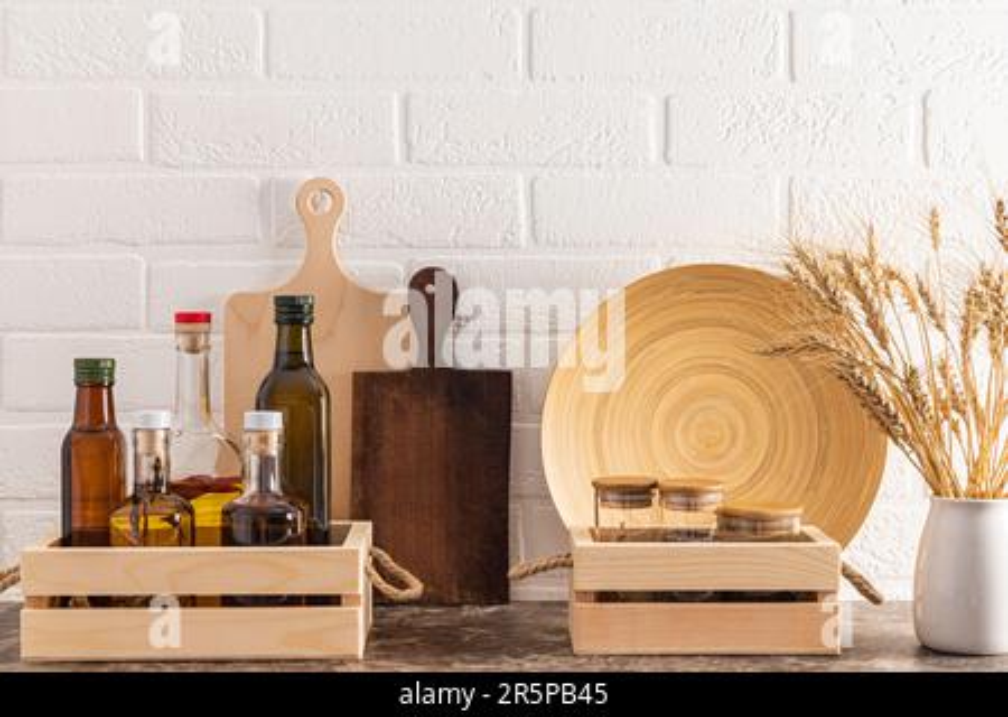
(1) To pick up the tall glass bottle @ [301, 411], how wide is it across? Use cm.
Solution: around 6 cm
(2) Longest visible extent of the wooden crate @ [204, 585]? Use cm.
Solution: around 27 cm
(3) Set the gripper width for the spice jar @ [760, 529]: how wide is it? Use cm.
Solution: around 7 cm
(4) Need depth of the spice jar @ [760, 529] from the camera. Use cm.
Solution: around 167 cm
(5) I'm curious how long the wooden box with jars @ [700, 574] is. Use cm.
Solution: around 21 cm
